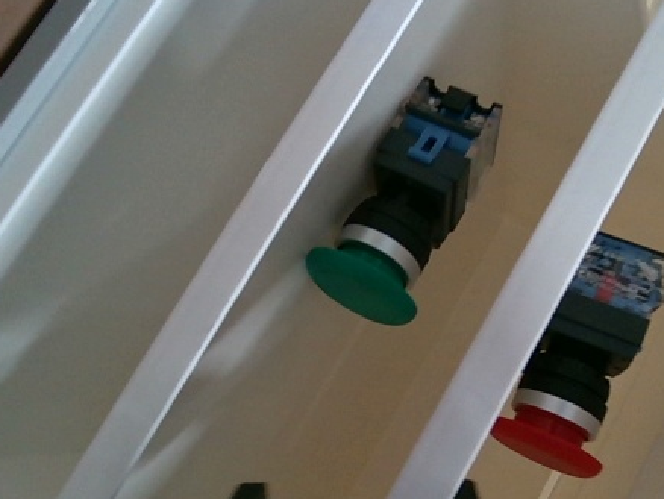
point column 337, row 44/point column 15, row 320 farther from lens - Point column 337, row 44.
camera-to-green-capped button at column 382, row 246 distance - 18 cm.
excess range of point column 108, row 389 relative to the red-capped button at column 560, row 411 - 5 cm.
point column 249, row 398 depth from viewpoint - 19 cm.
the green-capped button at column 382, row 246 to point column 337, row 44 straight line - 11 cm.
